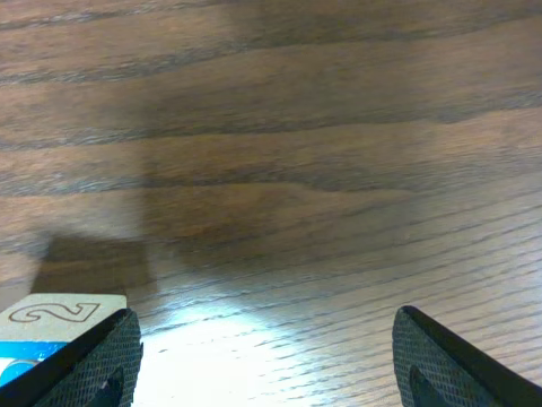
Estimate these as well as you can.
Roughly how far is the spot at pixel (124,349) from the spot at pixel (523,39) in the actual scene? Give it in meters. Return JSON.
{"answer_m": 0.146}
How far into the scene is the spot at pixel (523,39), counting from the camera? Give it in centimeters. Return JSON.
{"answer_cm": 11.6}
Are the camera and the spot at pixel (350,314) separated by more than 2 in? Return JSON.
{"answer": true}
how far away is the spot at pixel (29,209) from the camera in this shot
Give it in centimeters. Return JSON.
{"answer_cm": 10.6}
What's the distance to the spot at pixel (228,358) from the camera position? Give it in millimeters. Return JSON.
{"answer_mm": 116}
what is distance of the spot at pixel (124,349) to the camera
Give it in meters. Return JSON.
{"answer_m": 0.085}
